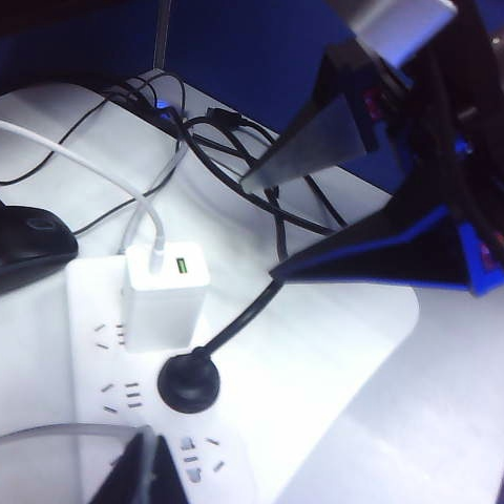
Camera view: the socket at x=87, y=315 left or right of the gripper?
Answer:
left
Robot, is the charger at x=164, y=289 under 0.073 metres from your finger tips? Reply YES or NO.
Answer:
NO
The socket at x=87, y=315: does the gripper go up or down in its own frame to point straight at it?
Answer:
down
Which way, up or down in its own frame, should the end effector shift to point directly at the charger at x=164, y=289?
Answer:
down
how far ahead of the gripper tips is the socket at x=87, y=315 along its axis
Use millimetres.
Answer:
192
